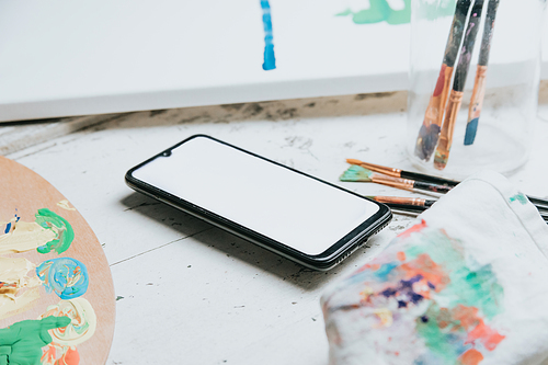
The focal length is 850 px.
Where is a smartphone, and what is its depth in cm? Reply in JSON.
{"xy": [261, 201], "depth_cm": 54.6}
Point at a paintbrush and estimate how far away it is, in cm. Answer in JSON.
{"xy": [389, 180], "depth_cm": 58.4}
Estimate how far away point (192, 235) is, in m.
0.551
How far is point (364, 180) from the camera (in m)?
0.588
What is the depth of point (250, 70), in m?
0.688
